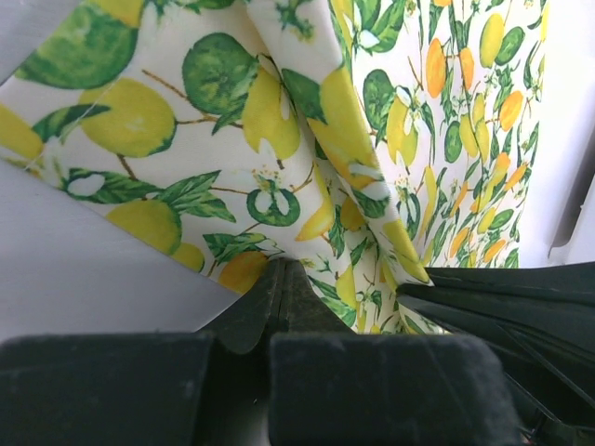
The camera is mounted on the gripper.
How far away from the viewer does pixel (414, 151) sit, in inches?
7.0in.
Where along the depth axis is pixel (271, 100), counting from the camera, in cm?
11.6cm.
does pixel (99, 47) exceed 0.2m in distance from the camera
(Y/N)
N.
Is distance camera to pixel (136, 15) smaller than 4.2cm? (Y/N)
N.
